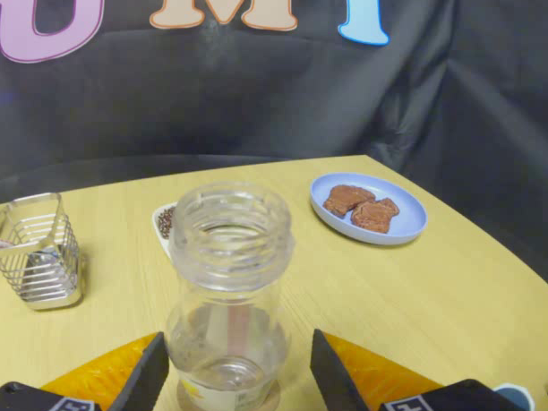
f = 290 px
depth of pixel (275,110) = 61.5 cm
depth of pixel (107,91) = 46.9 cm
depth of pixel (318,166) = 58.4 cm
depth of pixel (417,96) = 71.1 cm
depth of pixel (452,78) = 63.8 cm
